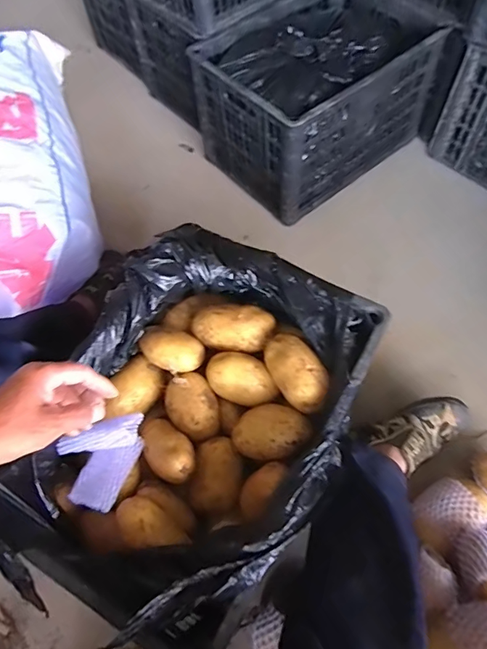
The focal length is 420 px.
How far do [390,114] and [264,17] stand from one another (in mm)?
352

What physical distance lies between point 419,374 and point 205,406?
451 mm

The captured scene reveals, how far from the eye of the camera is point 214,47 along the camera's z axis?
916 millimetres

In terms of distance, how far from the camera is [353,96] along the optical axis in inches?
32.45

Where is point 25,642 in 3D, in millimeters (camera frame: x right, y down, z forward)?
(-333, 487, 651)

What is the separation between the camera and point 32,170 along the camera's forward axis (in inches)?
31.51

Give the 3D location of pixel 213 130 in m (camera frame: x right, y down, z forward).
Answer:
(-0.070, -0.463, 1.018)

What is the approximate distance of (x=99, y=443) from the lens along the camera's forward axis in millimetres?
544

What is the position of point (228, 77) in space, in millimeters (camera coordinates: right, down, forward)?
(-29, -500, 862)

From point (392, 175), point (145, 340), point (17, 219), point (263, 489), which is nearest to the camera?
point (263, 489)

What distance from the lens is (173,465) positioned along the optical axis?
1.761ft

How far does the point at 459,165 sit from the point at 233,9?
0.63m

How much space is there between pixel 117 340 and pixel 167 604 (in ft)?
1.07

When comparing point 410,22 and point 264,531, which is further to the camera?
point 410,22

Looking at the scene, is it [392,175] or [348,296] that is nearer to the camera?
[348,296]

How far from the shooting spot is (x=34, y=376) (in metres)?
0.40

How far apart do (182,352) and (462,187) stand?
0.84 m

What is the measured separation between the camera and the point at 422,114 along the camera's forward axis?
40.92 inches

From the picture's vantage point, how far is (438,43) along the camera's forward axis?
0.88m

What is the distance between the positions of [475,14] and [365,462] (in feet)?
2.82

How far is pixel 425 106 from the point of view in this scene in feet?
3.36

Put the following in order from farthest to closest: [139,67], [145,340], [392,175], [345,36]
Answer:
[139,67], [392,175], [345,36], [145,340]

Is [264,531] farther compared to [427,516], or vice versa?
[427,516]
